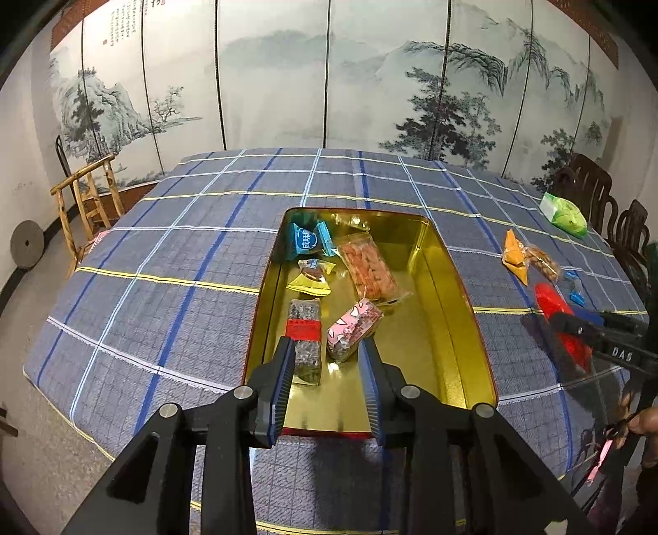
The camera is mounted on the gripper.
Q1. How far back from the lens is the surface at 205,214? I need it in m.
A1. The surface at 205,214 sits 0.367 meters from the camera.

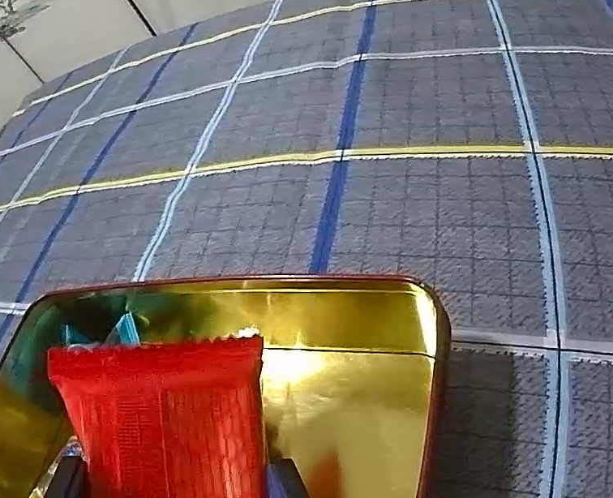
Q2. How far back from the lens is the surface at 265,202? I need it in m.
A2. The surface at 265,202 sits 0.267 meters from the camera.

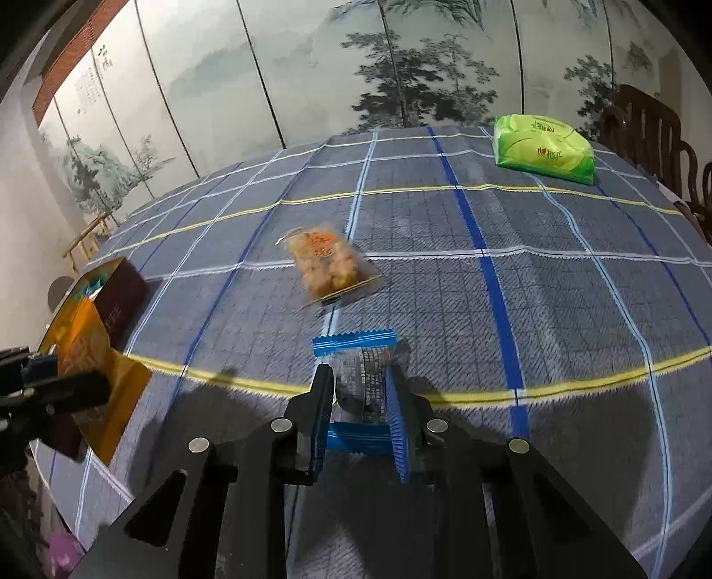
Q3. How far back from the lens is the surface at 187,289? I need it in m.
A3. The surface at 187,289 sits 0.233 meters from the camera.

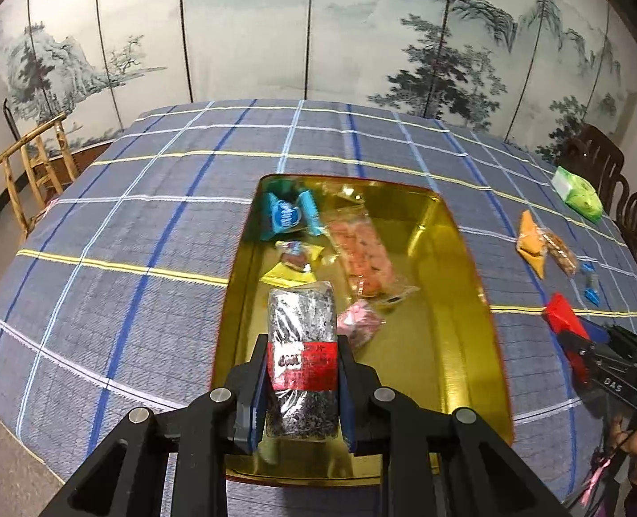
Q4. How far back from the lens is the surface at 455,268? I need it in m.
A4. The surface at 455,268 sits 0.211 meters from the camera.

